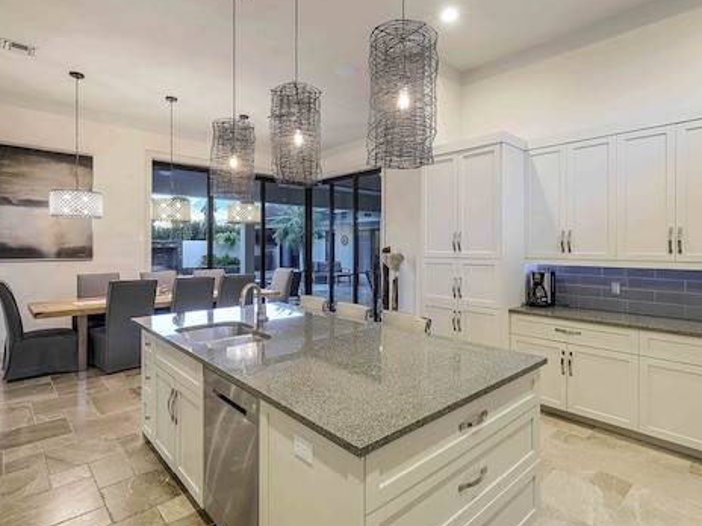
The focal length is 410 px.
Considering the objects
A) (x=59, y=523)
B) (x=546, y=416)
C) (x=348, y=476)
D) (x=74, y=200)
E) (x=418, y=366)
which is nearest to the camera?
(x=348, y=476)

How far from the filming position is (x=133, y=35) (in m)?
3.69

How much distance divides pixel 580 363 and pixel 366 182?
455 cm

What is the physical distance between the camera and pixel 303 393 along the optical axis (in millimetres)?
1508

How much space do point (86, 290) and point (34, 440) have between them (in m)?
2.72

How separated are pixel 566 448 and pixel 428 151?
2.28 metres

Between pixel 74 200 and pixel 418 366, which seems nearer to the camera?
pixel 418 366

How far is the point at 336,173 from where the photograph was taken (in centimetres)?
713

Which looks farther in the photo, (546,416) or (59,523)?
(546,416)

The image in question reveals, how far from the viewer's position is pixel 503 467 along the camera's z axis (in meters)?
1.71

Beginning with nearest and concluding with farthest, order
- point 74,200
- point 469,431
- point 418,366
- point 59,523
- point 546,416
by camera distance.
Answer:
point 469,431
point 418,366
point 59,523
point 546,416
point 74,200

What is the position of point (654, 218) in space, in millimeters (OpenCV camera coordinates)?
(2244, -332, 2847)

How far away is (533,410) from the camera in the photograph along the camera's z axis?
74.9 inches

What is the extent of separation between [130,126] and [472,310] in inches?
217

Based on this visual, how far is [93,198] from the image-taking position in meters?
4.63

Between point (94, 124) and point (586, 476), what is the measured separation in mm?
6814

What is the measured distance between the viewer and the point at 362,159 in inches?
259

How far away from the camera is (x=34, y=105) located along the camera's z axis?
5388 mm

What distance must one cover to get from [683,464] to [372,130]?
9.55 ft

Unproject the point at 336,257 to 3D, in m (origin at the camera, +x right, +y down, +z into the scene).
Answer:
(-0.24, -0.11, 7.48)

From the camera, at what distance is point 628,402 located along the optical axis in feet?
9.24

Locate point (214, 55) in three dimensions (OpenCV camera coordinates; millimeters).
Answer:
(-1329, -2050, 4018)

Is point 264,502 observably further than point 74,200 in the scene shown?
No
